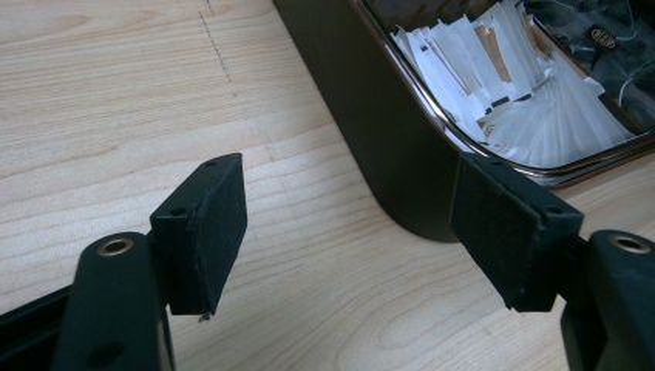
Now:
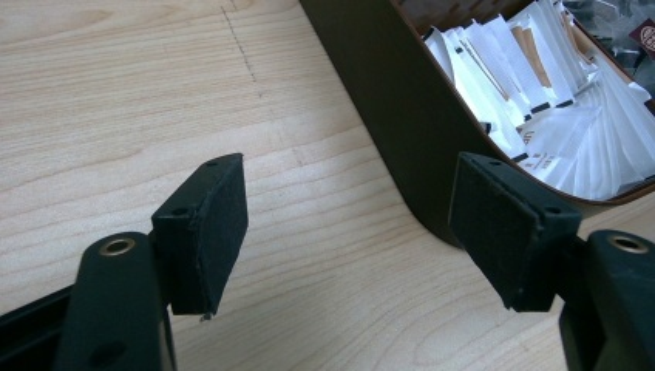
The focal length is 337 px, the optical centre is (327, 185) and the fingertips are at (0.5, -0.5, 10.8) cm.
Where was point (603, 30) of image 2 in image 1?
[562, 29]
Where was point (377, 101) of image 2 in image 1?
[346, 98]
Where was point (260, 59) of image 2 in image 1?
[235, 61]
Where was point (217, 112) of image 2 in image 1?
[192, 110]
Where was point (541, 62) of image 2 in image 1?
[502, 59]
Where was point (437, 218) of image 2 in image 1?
[404, 210]
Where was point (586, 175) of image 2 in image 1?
[539, 162]
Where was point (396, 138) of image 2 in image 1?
[363, 133]
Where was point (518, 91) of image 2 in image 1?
[480, 87]
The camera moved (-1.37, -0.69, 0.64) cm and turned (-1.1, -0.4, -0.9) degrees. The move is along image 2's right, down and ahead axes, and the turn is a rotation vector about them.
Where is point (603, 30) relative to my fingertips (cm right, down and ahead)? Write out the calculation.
In image 1: (562, 29)
Lens distortion: small
Without the rotation = (562, 29) rotated by (1.1, 0.4, 0.9) degrees = (570, 24)
Shift in x = 570 − 603 = -33 px
Pixels from centre = 570 − 327 = 243 px
Depth = (focal length × move right − pixels from centre × move ahead) ÷ shift = (337 × (-1.37) − 243 × 0.64) ÷ (-33) = (-461.69 − 155.52) ÷ (-33) = -617.21 ÷ (-33) = 18.7 cm
Right of the camera ≈ 15.5 cm
Down from the camera ≈ -8.7 cm
From the fingertips = (right, down, depth) − fingertips = (15.5, -8.7, 18.7) − (0.5, -0.5, 10.8) = (15.0, -8.2, 7.9) cm
If I closed now, would that point be between the fingertips? no
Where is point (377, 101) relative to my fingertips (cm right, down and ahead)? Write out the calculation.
In image 1: (346, 98)
Lens distortion: small
Without the rotation = (346, 98) rotated by (1.1, 0.4, 0.9) degrees = (350, 91)
Shift in x = 350 − 377 = -27 px
Pixels from centre = 350 − 327 = 23 px
Depth = (focal length × move right − pixels from centre × move ahead) ÷ shift = (337 × (-1.37) − 23 × 0.64) ÷ (-27) = (-461.69 − 14.72) ÷ (-27) = -476.41 ÷ (-27) = 17.6 cm
Right of the camera = (x − centre x) × depth ÷ focal length = (377 − 327) × 17.6 ÷ 337 = 2.6 cm
Down from the camera = (y − centre y) × depth ÷ focal length = (101 − 185) × 17.6 ÷ 337 = -4.4 cm
From the fingertips = (right, down, depth) − fingertips = (2.6, -4.4, 17.6) − (0.5, -0.5, 10.8) = (2.1, -3.9, 6.8) cm
If I closed now, would that point be between the fingertips? no
